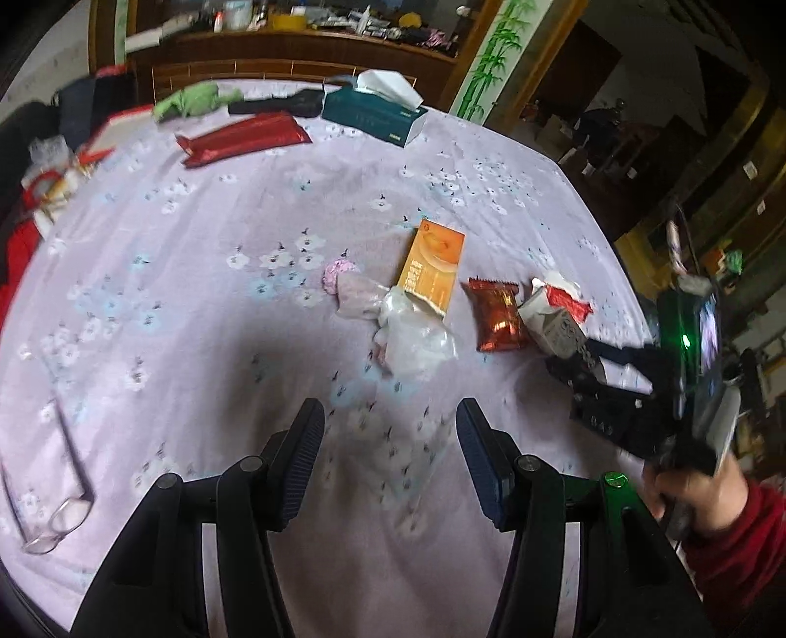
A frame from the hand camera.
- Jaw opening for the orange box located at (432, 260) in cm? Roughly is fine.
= 5
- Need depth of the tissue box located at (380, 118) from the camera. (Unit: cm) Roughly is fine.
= 36
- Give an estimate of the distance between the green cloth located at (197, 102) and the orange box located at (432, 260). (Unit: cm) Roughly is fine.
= 45
